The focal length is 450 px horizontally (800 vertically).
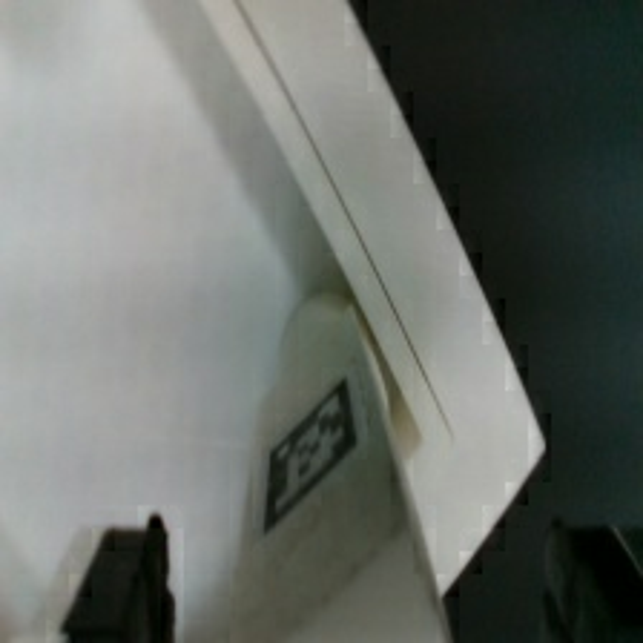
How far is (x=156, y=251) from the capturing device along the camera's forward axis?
0.466ft

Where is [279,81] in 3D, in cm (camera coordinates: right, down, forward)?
(-1.2, -3.3, 11.3)

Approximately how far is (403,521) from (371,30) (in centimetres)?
9.6

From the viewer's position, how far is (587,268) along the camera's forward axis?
0.153 m

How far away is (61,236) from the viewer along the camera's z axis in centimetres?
14.0

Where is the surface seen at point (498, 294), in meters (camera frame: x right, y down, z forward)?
(0.058, -0.004, 0.152)

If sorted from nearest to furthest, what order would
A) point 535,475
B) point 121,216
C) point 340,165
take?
1. point 340,165
2. point 121,216
3. point 535,475

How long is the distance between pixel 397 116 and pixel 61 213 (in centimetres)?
10.2

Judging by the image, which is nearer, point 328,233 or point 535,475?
point 328,233

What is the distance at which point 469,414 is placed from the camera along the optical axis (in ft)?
0.422

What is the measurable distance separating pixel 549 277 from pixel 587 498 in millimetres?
50

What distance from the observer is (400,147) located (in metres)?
0.117

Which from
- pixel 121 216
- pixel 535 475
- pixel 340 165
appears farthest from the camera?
pixel 535 475

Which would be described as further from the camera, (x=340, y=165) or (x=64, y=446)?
(x=64, y=446)

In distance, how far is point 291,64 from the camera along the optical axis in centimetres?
11.3

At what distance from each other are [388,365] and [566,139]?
2.94 inches

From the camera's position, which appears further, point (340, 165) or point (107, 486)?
point (107, 486)

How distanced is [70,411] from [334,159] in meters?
0.099

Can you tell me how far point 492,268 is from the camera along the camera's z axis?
15.1 cm

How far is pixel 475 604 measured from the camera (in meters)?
0.169

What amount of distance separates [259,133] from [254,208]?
0.043 ft

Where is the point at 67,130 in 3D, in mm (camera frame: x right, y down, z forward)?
(-77, -31, 136)

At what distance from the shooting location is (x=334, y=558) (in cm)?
7.5
